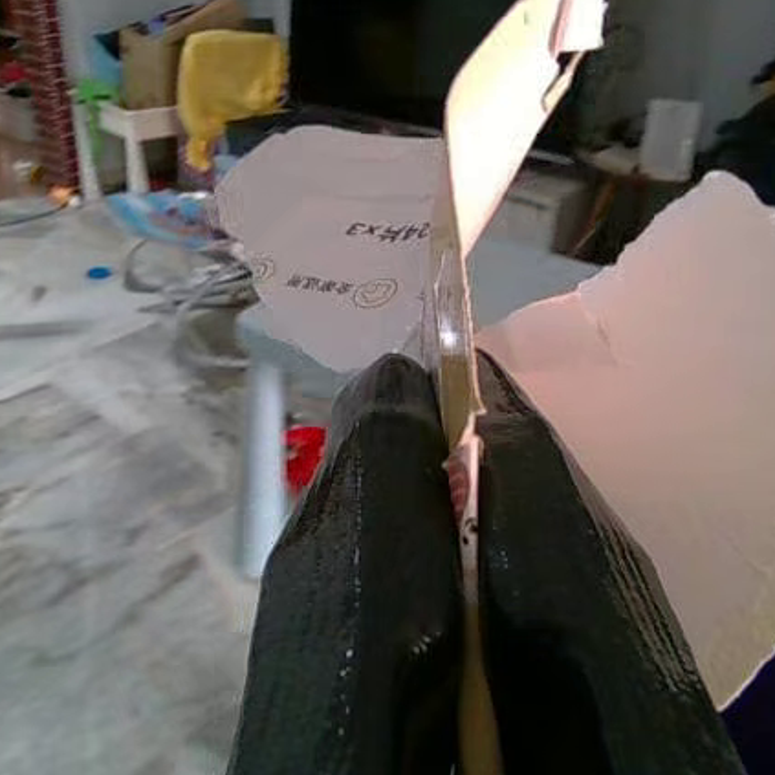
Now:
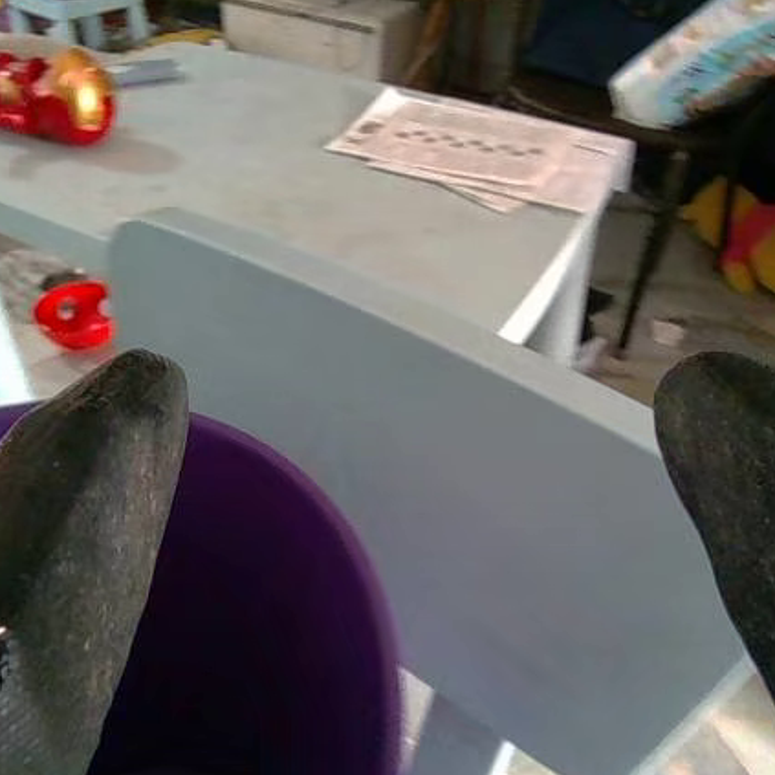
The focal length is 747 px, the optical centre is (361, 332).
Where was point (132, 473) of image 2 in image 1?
on the gripper
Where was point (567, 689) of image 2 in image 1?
out of view
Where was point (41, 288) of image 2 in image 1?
hidden
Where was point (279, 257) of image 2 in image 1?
out of view
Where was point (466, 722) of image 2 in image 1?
out of view
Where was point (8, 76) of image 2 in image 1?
hidden
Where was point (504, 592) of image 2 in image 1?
out of view
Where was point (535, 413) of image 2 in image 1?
out of view
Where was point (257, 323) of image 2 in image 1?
out of view
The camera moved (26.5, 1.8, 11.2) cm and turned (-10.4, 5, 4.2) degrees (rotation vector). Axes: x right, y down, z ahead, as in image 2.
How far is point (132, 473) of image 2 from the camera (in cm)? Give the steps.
Same point in image 1: it moves with the camera, so can't triangulate
Depth ~ 8.0 cm
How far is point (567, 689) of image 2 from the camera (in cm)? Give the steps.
Same point in image 1: out of view, so can't triangulate
Depth ~ 33.4 cm
